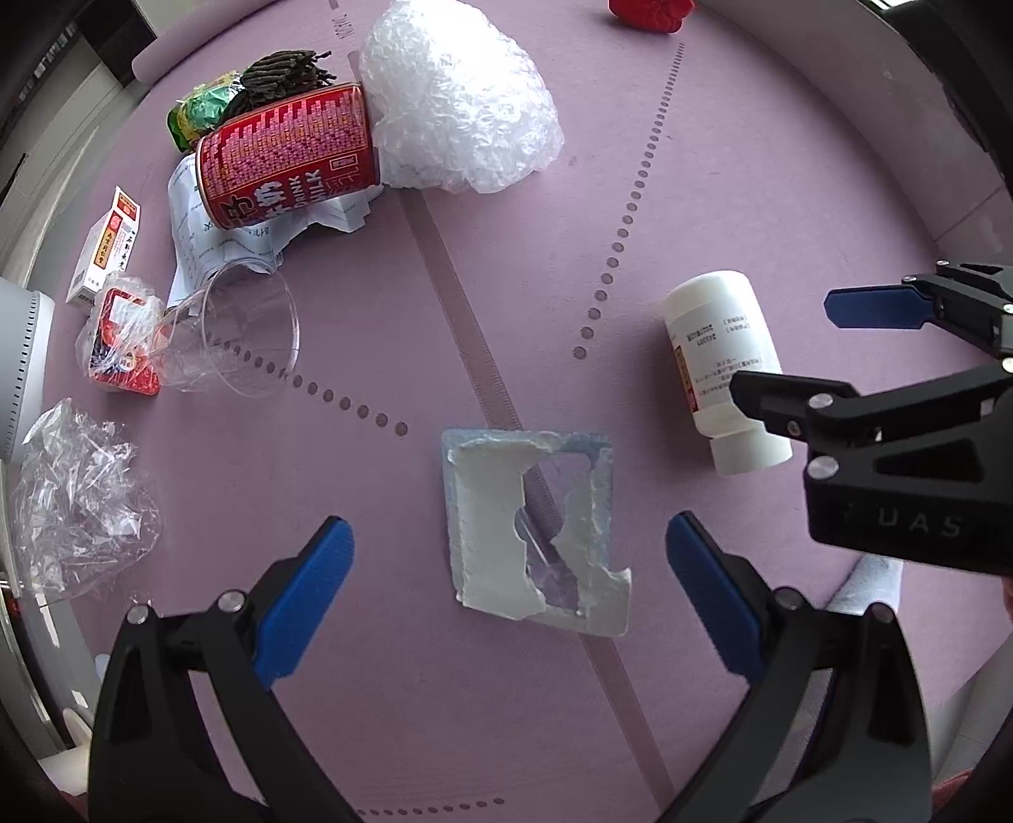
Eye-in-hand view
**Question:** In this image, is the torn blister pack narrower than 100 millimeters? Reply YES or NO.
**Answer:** YES

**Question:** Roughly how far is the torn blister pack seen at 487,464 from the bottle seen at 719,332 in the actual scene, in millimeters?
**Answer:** 106 millimeters or so.

